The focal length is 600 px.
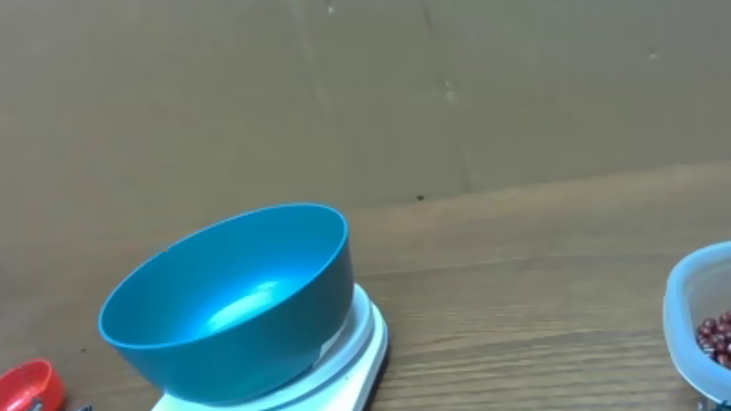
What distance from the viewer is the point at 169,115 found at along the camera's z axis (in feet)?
2.391

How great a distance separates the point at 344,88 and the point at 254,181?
17.7cm

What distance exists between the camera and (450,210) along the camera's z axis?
0.615m

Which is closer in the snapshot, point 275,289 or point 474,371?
point 474,371

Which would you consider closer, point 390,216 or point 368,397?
point 368,397

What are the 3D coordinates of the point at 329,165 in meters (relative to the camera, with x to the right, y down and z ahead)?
(-0.040, -0.045, 0.686)

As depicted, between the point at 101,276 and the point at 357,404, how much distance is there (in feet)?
1.635

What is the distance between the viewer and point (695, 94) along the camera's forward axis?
1.712 ft

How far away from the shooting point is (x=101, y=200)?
839 mm

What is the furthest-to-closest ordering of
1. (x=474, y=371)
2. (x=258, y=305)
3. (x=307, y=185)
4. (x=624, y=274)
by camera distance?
(x=307, y=185)
(x=258, y=305)
(x=624, y=274)
(x=474, y=371)

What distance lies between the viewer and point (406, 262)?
1.782ft

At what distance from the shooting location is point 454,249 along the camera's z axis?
53.9 centimetres

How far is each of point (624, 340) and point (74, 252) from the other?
756mm

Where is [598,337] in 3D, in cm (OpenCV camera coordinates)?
(15.2, 8.6, 37.5)

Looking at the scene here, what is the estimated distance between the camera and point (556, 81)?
22.02 inches

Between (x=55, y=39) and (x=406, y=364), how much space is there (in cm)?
59.5

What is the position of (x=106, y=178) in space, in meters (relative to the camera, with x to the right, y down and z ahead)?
(-0.345, -0.036, 0.814)

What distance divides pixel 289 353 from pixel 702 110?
432 mm

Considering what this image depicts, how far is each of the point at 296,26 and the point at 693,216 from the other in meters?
0.416

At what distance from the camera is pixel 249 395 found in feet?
1.145

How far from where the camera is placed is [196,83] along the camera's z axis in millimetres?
692

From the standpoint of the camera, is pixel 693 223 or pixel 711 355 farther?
pixel 693 223

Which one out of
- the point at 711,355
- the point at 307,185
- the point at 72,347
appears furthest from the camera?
the point at 307,185
